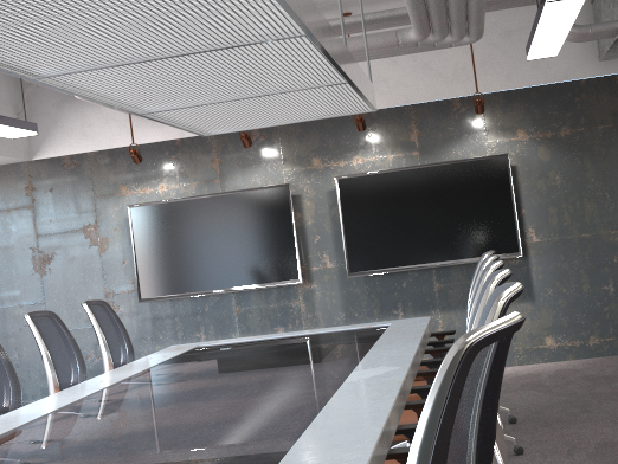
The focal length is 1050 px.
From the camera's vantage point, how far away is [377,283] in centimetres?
992

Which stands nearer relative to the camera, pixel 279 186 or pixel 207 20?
pixel 207 20

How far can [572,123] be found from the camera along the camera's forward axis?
9.64 metres

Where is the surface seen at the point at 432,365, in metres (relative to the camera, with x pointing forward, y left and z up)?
(5.76, -0.68, -0.73)

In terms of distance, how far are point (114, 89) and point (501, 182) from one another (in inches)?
193

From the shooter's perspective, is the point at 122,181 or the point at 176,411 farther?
the point at 122,181

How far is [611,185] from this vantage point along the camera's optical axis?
9.59m

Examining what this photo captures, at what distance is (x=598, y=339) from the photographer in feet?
31.5

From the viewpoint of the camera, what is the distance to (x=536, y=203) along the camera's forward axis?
9.69 m

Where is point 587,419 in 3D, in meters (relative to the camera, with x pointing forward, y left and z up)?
(6.86, -1.81, -1.22)

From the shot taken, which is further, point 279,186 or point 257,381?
point 279,186

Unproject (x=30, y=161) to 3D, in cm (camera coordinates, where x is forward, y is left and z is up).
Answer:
(1044, 279, 70)

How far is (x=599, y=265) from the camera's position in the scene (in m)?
9.61

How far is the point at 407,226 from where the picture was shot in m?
9.75

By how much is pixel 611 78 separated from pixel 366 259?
109 inches

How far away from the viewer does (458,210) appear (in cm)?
967

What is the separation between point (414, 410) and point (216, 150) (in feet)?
19.9

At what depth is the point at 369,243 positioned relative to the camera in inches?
386

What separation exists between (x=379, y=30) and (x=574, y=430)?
4673 millimetres

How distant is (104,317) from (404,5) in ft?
13.0

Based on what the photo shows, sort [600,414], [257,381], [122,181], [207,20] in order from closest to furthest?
[207,20] < [257,381] < [600,414] < [122,181]

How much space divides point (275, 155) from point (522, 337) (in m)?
2.88

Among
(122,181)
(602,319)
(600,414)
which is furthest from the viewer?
(122,181)
